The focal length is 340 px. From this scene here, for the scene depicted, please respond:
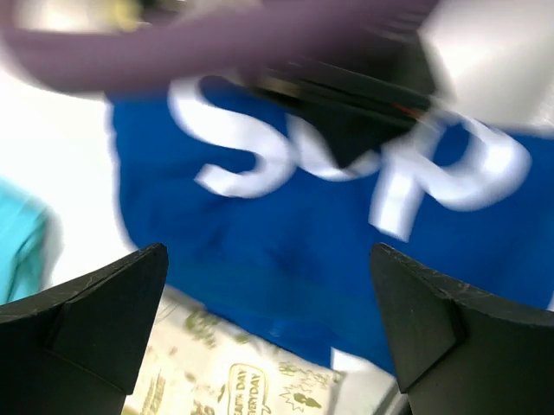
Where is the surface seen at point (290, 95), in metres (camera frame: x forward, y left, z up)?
(0.165, -0.005, 0.057)

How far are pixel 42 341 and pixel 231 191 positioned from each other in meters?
0.242

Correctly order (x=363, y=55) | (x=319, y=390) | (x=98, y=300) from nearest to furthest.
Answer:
(x=98, y=300) < (x=363, y=55) < (x=319, y=390)

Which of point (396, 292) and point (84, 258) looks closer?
point (396, 292)

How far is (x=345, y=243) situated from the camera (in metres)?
0.294

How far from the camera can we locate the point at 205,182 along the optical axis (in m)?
0.315

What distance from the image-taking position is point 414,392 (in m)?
0.101

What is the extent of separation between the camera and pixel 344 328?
30.3cm

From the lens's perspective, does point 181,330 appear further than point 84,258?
No

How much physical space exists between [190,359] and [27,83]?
0.324 metres

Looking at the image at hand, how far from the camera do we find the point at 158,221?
333 millimetres

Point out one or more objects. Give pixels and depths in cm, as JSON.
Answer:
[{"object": "blue shirt", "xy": [286, 259], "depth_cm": 31.1}, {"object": "cream cloth", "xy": [227, 373], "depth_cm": 30.7}]

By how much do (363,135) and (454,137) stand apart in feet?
0.326

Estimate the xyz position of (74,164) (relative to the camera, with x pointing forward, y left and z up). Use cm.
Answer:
(35.1, 21.4, 5.0)

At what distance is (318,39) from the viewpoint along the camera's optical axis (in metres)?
0.135

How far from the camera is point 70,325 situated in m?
0.083

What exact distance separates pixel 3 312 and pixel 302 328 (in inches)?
10.19

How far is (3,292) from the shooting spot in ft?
1.190
